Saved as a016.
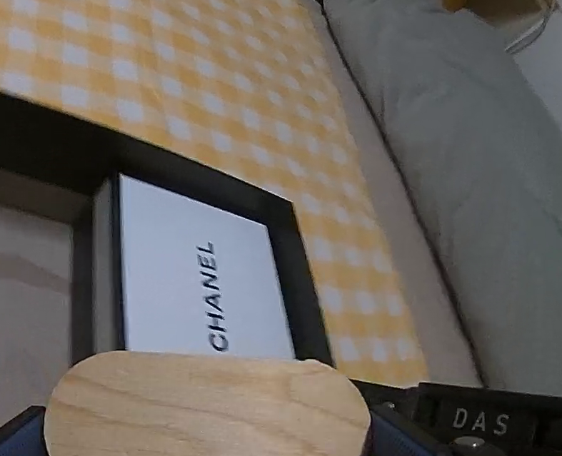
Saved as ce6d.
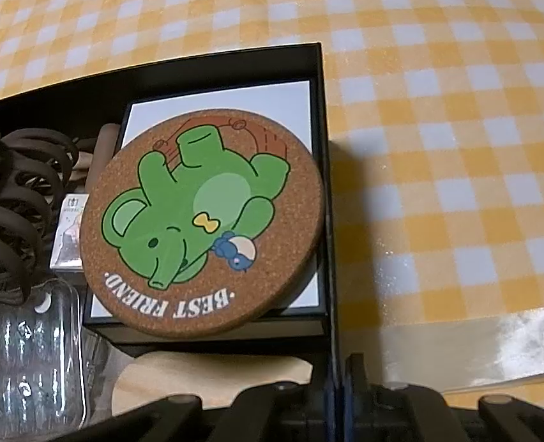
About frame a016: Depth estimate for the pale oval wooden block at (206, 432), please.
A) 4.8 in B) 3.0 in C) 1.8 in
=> A) 4.8 in
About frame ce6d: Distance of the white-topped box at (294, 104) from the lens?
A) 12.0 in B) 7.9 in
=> B) 7.9 in
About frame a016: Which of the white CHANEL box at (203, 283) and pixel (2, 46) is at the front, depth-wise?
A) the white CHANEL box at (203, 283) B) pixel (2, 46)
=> A) the white CHANEL box at (203, 283)
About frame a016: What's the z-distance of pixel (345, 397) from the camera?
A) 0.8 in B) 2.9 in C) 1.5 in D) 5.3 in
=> D) 5.3 in
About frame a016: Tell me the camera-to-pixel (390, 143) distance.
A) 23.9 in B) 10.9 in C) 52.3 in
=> A) 23.9 in
